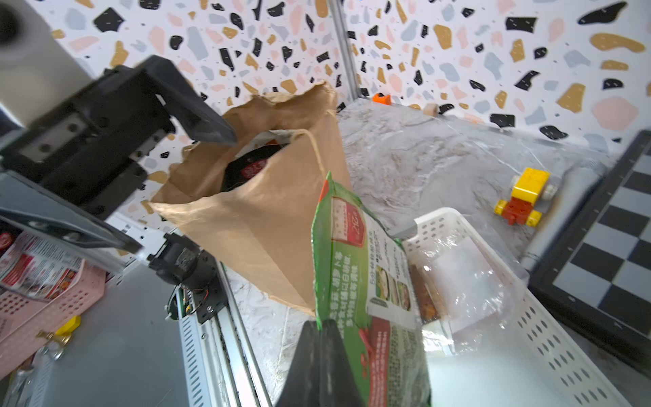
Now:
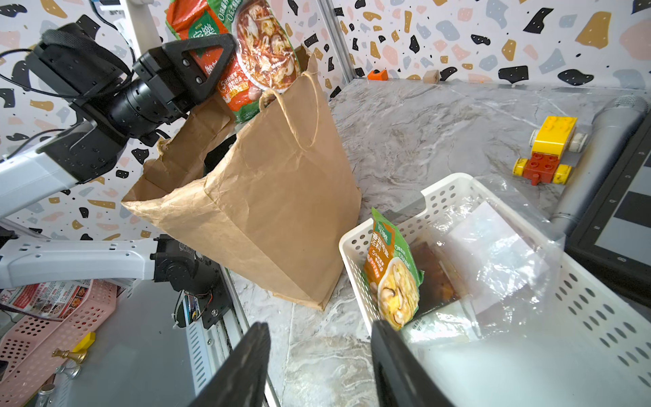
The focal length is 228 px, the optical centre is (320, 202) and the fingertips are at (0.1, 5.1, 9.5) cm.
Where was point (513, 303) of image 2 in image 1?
[483, 327]
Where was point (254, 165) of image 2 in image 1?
[279, 187]
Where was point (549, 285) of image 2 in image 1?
[513, 315]
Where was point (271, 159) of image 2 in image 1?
[293, 182]
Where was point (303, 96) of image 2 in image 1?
[325, 130]
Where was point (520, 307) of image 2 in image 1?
[488, 331]
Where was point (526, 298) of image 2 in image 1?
[494, 324]
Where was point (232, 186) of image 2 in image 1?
[257, 202]
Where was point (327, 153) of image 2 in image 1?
[337, 177]
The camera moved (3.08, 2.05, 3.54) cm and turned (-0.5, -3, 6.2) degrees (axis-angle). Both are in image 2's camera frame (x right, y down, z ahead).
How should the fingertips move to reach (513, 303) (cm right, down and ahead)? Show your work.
In image 1: (483, 327)
Lens distortion: small
Without the rotation = (483, 327) rotated by (0.5, 3, -6.2) degrees = (514, 310)
Shift in y = 310 − 303 = 7 px, too small to triangulate
Estimated depth ≈ 23.5 cm
Right of the camera ≈ 20.0 cm
Down from the camera ≈ 9.8 cm
From the fingertips = (right, down, depth) − fingertips = (20.0, 9.8, 23.5) − (0.1, 5.1, 9.5) = (19.9, 4.7, 14.0) cm
Between the fingers? no
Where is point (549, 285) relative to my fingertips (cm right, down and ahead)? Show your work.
In image 1: (513, 315)
Lens distortion: small, but non-square pixels can throw off triangulation
Estimated depth ≈ 21.7 cm
Right of the camera ≈ 21.9 cm
Down from the camera ≈ 7.4 cm
From the fingertips = (right, down, depth) − fingertips = (21.9, 7.4, 21.7) − (0.1, 5.1, 9.5) = (21.8, 2.3, 12.2) cm
Between the fingers? no
